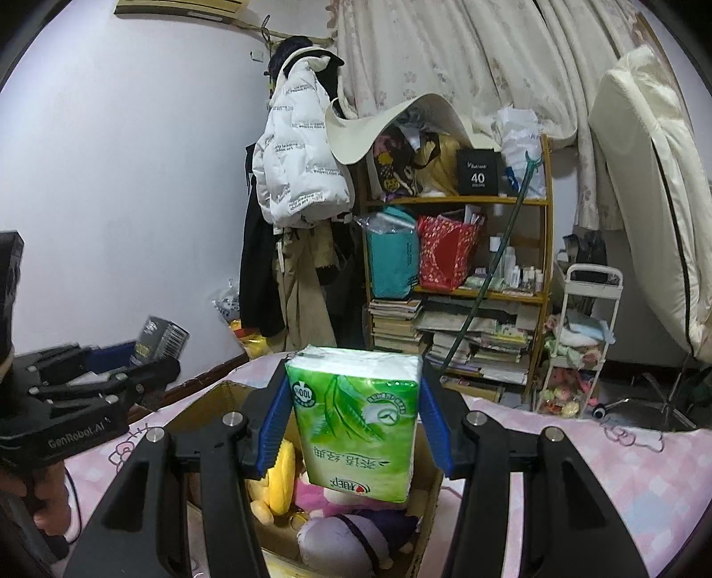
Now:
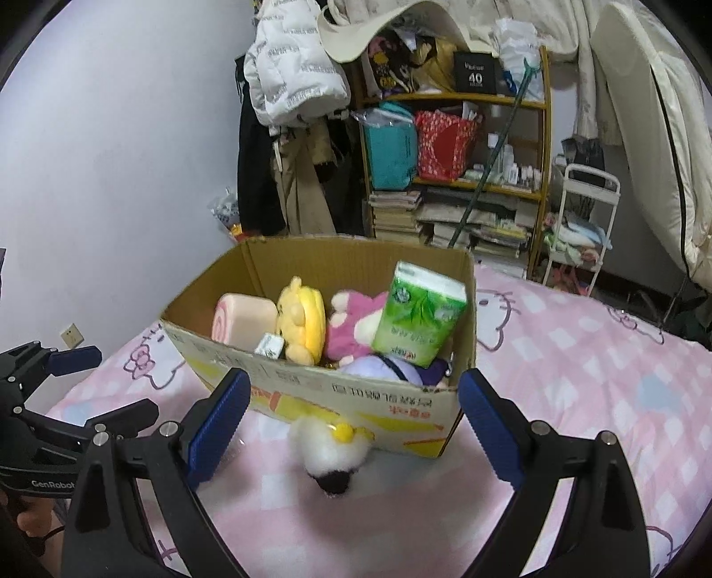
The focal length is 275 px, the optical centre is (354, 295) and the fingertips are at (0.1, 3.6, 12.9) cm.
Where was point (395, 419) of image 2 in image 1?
out of view
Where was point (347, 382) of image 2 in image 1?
[300, 569]
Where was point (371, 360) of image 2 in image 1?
[336, 524]
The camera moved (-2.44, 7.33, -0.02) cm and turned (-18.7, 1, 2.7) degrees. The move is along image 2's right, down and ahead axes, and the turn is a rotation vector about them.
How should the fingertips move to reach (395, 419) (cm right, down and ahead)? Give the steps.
Match in image 1: out of view, so can't triangulate
Depth by eye ≈ 15.5 cm
Right of the camera ≈ 2.5 cm
Down from the camera ≈ 7.6 cm
Offset = (right, down, depth) − fingertips = (2.5, 7.6, 15.5) − (0.1, 3.6, 12.9) = (2.4, 4.0, 2.6) cm
Between the fingers? no
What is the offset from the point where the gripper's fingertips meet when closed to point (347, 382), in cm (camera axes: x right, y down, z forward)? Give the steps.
Match in image 1: (300, 569)
Lens distortion: too large to triangulate
Depth by eye ≈ 13.9 cm
Right of the camera ≈ -0.3 cm
Down from the camera ≈ 4.6 cm
Offset = (right, down, depth) − fingertips = (-0.3, 4.6, 13.9) − (0.1, 3.6, 12.9) = (-0.4, 1.0, 1.0) cm
Between the fingers? maybe
